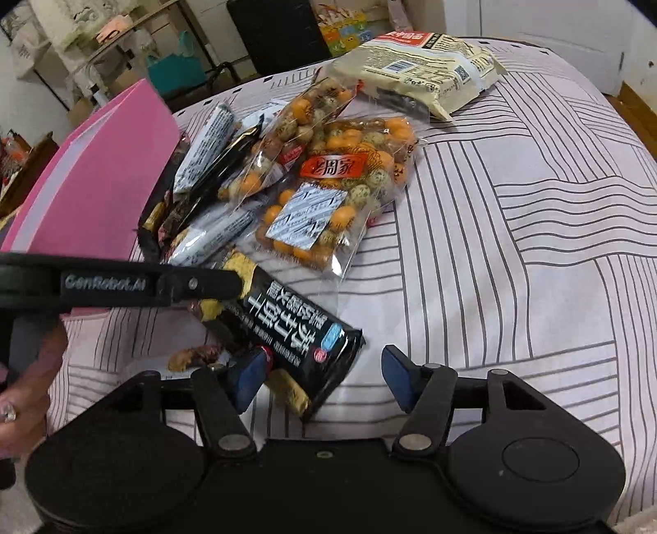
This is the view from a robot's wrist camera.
| depth reading for the beige bag at <423, 69> | 9 inches |
| depth reading for the black cracker packet at <287, 328> | 6 inches |
| depth reading for point <238, 36> | 46 inches |
